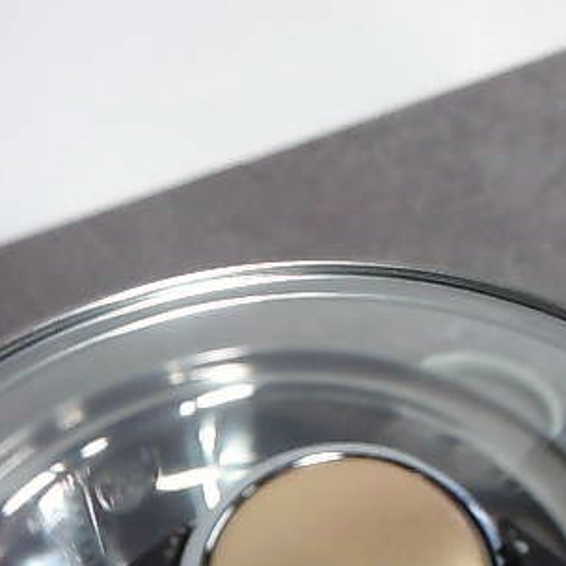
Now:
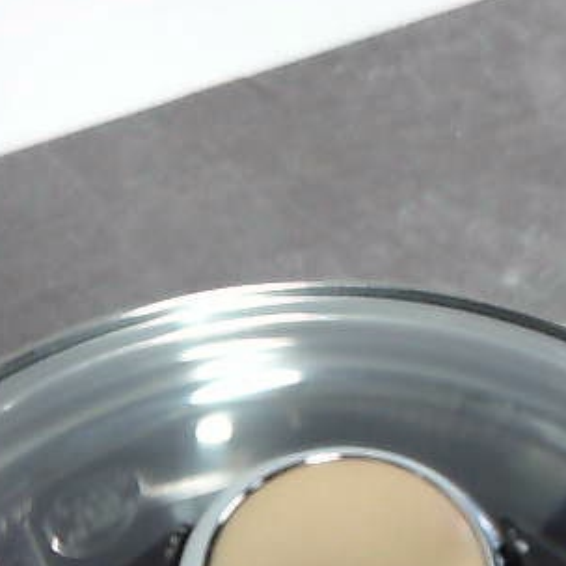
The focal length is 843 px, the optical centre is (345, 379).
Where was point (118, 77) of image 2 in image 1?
[138, 165]
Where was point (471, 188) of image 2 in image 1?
[426, 251]
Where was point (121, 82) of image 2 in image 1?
[141, 169]
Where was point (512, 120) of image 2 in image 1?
[464, 194]
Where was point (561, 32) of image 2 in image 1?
[510, 119]
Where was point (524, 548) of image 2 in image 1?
on the gripper
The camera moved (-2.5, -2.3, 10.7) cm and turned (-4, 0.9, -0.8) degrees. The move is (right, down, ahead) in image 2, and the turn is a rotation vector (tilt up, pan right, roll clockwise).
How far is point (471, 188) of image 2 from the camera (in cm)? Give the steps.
Match in image 1: (426, 251)
Lens distortion: small
With the camera's turn undone = (426, 251) rotated by (4, -0.9, 0.8) degrees = (416, 191)
Parallax in x = 416 − 471 = -55 px
Pixels from centre = 416 − 345 = 71 px
Depth = (focal length × move right − pixels from centre × move ahead) / parallax = (843 × (-2.5) − 71 × 10.7) / (-55) = (-2107.5 − 759.7) / (-55) = -2867.2 / (-55) = 52.1 cm
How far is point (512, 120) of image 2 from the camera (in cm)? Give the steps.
Match in image 1: (464, 194)
Lens distortion: small
With the camera's turn undone = (464, 194) rotated by (4, -0.9, 0.8) degrees = (456, 133)
Parallax in x = 456 − 512 = -56 px
Pixels from centre = 456 − 345 = 111 px
Depth = (focal length × move right − pixels from centre × move ahead) / parallax = (843 × (-2.5) − 111 × 10.7) / (-56) = (-2107.5 − 1187.7) / (-56) = -3295.2 / (-56) = 58.8 cm
